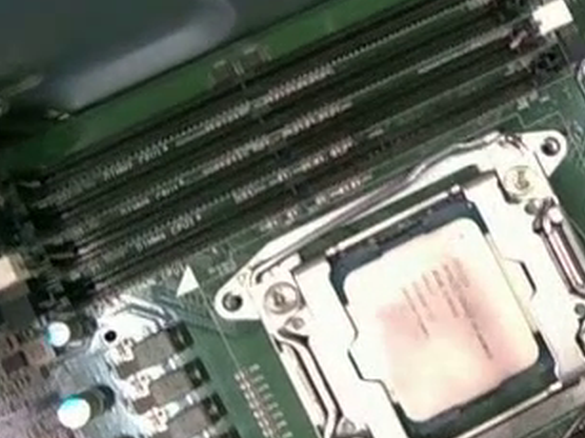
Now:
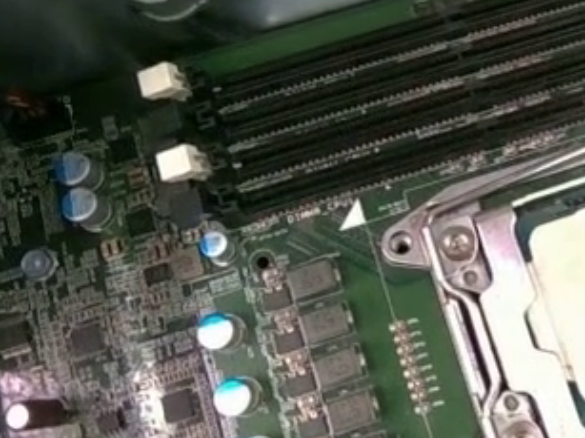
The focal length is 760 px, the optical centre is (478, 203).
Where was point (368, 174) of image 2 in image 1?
[194, 241]
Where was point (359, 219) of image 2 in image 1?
[192, 284]
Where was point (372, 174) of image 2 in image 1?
[198, 240]
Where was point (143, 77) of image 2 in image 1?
out of view
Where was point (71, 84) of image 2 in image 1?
out of view
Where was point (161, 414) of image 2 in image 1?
out of view
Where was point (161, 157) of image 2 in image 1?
out of view
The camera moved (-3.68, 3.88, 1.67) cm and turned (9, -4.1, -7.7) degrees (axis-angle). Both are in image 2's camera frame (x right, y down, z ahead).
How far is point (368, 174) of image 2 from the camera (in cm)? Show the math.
Match in image 1: (194, 241)
Lens distortion: small
Corrected for the turn = (194, 241) rotated by (-9, 4.1, 7.7) degrees = (240, 325)
Disparity in y = 325 - 174 = 151 px
Pixels from centre = 325 - 203 = 122 px
Depth = (focal length * move down - pixels from centre * move ahead) / disparity = (760 * 3.88 - 122 * 1.67) / 151 = (2948.8 - 203.74) / 151 = 2745.06 / 151 = 18.2 cm
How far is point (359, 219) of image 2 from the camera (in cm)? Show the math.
Match in image 1: (192, 284)
Lens distortion: small
Corrected for the turn = (192, 284) rotated by (-9, 4.1, 7.7) degrees = (230, 368)
Disparity in y = 368 - 219 = 149 px
Pixels from centre = 368 - 203 = 165 px
Depth = (focal length * move down - pixels from centre * move ahead) / disparity = (760 * 3.88 - 165 * 1.67) / 149 = (2948.8 - 275.55) / 149 = 2673.25 / 149 = 17.9 cm
